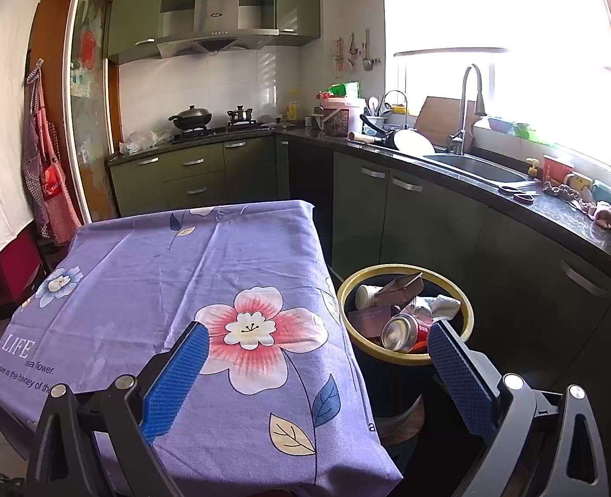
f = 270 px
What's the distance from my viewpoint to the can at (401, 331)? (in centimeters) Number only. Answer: 33.3
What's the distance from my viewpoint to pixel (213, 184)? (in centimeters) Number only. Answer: 188.3
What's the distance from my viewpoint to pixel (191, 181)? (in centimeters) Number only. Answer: 180.5
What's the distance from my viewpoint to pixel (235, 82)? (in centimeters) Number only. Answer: 203.2
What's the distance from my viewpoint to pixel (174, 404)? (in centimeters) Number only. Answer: 7.4
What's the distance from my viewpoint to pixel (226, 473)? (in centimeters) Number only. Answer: 15.8
